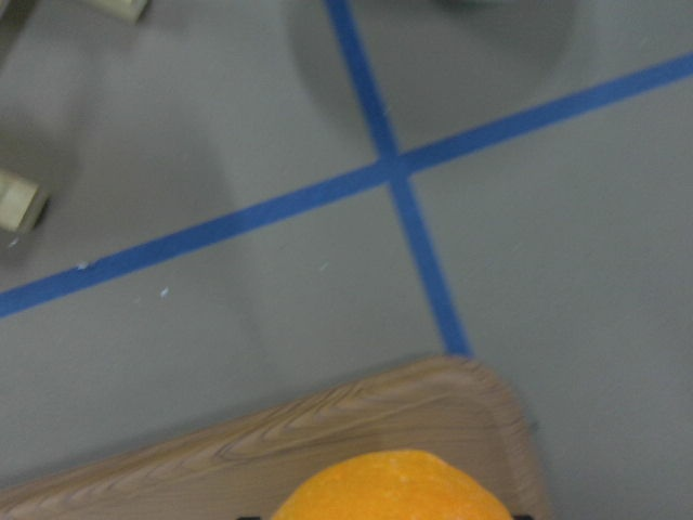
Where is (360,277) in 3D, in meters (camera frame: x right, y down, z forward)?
(0.006, 0.007, 0.216)

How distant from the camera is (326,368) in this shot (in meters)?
0.211

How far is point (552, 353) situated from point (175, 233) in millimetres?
169

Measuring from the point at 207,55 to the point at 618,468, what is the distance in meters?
0.251

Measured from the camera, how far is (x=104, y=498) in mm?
191

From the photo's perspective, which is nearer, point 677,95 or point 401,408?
point 401,408

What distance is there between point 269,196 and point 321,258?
0.035 metres

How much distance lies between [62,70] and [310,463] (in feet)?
0.648

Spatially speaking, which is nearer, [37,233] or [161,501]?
[161,501]

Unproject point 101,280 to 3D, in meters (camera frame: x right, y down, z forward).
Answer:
(-0.104, 0.008, 0.212)

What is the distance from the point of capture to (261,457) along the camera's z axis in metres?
0.193

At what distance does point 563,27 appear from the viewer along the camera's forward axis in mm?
230

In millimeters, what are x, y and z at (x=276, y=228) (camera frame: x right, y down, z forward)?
(-30, -15, 217)

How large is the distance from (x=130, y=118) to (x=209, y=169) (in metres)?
0.041

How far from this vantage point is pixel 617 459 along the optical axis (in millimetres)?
210

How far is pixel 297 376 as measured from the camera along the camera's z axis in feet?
0.689

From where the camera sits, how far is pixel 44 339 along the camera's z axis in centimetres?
20.9

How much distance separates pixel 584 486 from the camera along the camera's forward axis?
0.686ft

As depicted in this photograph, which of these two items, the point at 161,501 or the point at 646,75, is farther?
the point at 646,75

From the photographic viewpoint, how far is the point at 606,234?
0.221m

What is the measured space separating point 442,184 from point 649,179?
3.67 inches
